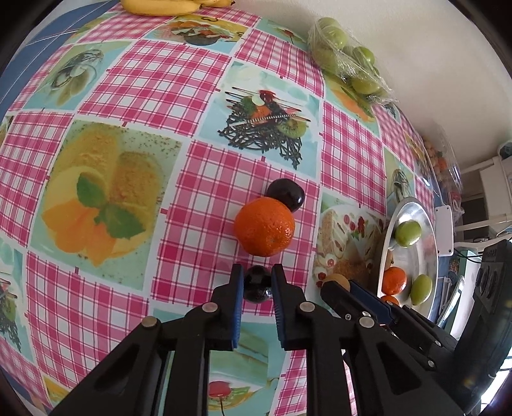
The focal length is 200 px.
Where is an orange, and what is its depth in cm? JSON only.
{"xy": [264, 223], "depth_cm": 11.9}
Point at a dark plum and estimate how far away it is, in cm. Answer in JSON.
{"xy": [283, 189], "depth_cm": 13.9}
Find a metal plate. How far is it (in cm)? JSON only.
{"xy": [418, 259], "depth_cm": 25.2}
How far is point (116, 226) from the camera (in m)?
0.11
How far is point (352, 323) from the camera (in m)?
0.07
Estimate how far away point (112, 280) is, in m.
0.10
